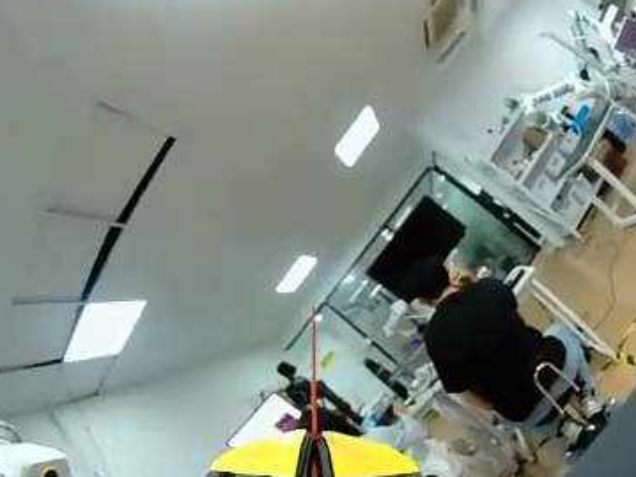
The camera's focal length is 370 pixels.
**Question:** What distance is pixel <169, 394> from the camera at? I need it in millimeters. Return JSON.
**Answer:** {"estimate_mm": 3554}

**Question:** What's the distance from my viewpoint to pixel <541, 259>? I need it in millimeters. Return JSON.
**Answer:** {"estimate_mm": 4709}

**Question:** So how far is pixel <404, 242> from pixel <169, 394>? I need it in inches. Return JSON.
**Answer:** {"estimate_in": 118.6}

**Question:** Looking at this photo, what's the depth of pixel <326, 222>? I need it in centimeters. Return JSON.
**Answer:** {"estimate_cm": 463.8}

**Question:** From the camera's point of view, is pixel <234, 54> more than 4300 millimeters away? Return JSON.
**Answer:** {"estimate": false}

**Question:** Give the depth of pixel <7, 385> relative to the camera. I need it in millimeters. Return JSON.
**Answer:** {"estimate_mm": 1762}

